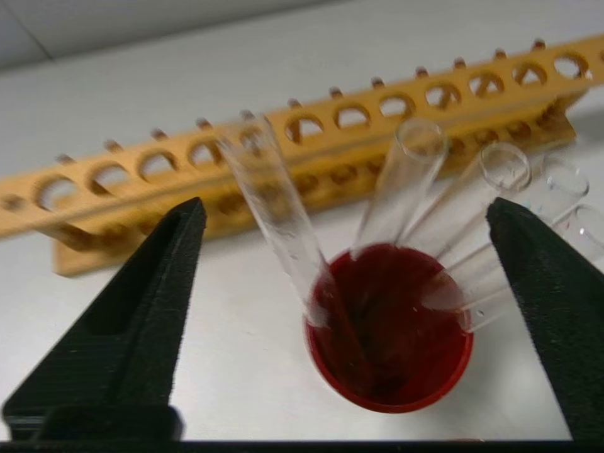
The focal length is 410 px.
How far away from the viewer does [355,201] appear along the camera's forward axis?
325 mm

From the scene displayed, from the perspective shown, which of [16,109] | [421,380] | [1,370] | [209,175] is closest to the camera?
[421,380]

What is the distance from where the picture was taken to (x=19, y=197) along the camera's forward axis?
23.7 centimetres

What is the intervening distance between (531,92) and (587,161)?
12.5cm

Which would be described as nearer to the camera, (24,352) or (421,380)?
(421,380)

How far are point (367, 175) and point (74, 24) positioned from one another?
0.307 meters

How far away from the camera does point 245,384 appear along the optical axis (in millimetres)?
280

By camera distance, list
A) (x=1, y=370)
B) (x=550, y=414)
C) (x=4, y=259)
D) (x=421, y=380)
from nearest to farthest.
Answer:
(x=421, y=380) → (x=550, y=414) → (x=1, y=370) → (x=4, y=259)

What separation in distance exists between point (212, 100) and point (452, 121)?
0.218 metres

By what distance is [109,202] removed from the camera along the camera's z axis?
0.233m

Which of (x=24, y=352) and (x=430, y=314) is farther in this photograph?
(x=24, y=352)

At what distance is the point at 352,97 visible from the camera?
9.99 inches

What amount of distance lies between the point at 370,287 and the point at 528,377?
13.8cm

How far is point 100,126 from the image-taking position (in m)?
0.366

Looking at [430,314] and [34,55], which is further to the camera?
[34,55]

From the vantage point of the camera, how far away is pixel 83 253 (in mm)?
304

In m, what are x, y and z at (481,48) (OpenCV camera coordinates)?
(0.174, -0.173, 0.385)

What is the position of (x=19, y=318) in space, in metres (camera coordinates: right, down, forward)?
(-0.208, 0.068, 0.303)

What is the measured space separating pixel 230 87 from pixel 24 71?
0.202m

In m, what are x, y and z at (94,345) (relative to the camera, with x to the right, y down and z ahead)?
(-0.039, 0.022, 0.077)

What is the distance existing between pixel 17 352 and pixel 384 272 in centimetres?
26.6

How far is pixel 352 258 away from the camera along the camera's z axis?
21.3 centimetres

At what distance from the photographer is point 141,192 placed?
23.5 centimetres
